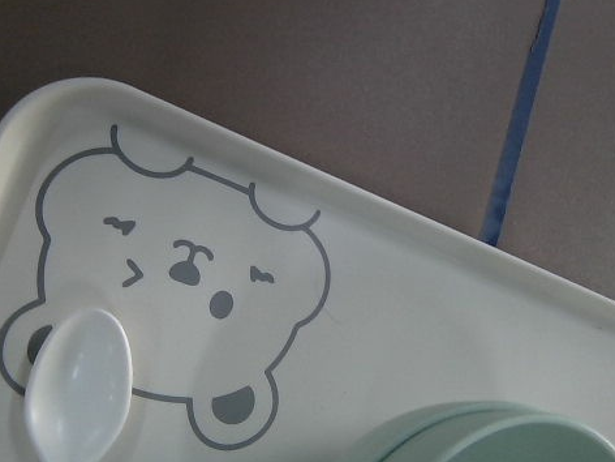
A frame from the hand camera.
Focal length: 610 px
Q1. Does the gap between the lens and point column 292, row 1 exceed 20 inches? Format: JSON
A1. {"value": false}

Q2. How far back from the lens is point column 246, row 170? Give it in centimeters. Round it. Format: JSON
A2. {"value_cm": 24}

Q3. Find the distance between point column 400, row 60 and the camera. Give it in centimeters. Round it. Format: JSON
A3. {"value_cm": 27}

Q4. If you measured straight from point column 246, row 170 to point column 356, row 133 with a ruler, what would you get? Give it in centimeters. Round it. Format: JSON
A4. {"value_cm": 5}

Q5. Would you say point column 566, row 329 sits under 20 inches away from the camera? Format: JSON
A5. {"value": true}

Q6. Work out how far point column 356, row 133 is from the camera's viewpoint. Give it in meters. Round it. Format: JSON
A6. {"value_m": 0.26}

